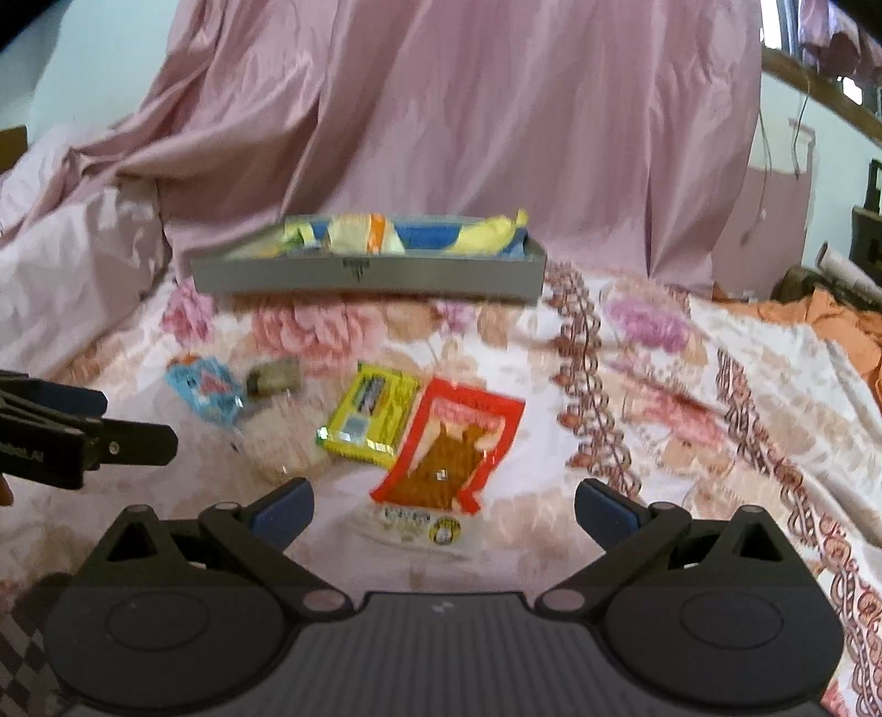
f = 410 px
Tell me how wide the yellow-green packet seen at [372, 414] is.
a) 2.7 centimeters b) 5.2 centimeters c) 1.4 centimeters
b
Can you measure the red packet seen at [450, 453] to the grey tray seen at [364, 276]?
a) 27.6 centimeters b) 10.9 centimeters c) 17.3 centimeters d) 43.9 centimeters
c
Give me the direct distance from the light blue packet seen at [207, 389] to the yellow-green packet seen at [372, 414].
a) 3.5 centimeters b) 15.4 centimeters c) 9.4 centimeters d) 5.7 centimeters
b
